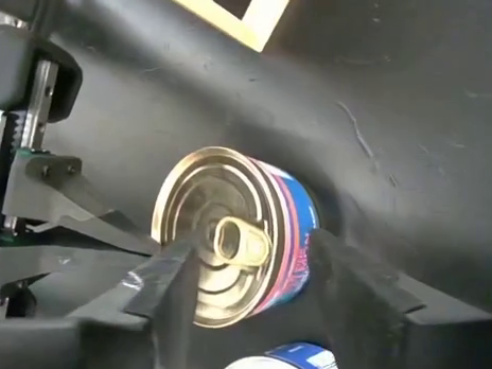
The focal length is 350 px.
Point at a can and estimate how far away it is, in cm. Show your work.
Location: (228, 196)
Endpoints: (199, 151), (275, 304)
Apparent span = sqrt((275 - 199)**2 + (304 - 151)**2) = 171 px
Real span ~ 8.0 cm
Distance = focal length * real span / apparent span = 350 * 8.0 / 171 = 16.4 cm
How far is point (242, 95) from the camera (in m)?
0.22
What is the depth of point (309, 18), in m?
0.19
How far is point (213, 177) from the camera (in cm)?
16.6
